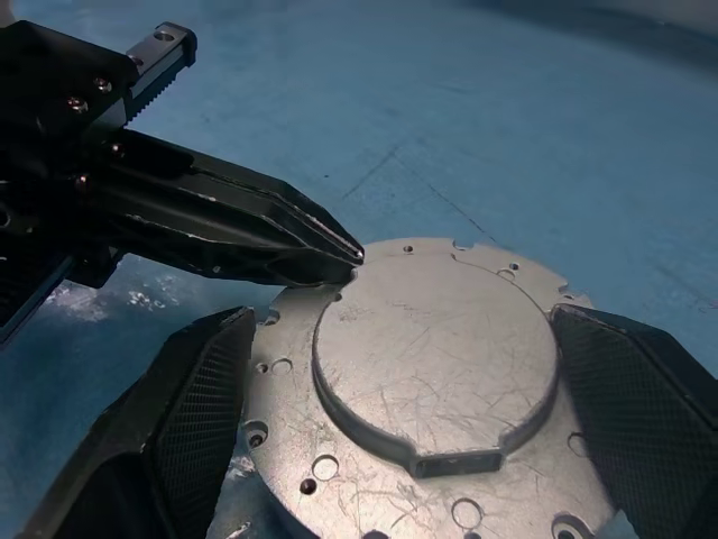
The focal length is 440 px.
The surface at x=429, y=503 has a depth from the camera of 8.0 cm.
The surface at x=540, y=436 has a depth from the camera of 8.8 cm.
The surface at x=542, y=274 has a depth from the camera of 12.1 cm.
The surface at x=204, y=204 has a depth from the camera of 11.2 cm.
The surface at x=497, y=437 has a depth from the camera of 8.3 cm.
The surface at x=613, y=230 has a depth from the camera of 21.1 cm.
